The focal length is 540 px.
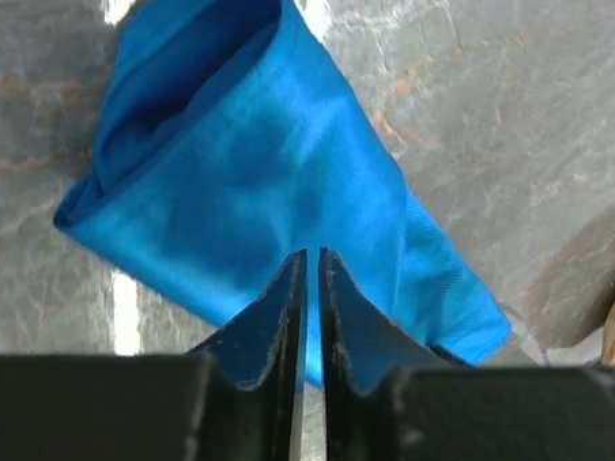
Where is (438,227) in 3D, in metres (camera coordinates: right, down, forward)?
(0.056, -0.001, 0.227)

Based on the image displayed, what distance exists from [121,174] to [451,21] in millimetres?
114

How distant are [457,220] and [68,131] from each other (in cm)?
17.4

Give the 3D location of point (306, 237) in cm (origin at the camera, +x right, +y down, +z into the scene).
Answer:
(0.0, 0.2, 16.6)

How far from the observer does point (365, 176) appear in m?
0.16

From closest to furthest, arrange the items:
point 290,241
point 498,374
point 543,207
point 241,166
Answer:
point 498,374 → point 241,166 → point 290,241 → point 543,207

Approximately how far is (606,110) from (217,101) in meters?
0.22

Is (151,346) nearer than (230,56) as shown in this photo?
No

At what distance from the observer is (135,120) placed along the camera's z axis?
0.13 meters

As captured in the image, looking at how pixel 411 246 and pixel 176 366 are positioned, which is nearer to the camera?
pixel 176 366

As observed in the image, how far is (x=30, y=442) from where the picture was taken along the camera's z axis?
0.105 ft

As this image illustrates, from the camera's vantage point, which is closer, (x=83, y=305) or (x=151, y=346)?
(x=83, y=305)

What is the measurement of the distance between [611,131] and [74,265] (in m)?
0.27

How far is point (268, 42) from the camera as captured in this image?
0.13 m

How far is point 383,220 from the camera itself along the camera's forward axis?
176 millimetres

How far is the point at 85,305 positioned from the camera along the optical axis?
0.16 m

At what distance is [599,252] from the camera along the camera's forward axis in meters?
0.38

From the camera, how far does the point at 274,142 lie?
0.14 m

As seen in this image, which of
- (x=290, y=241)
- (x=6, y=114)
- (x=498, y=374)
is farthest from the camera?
(x=290, y=241)

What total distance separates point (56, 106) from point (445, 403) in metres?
0.11

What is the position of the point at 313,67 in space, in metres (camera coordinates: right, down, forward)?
(0.002, -0.043, 0.138)

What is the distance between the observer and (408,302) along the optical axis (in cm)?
24.1

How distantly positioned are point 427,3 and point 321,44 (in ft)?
0.13
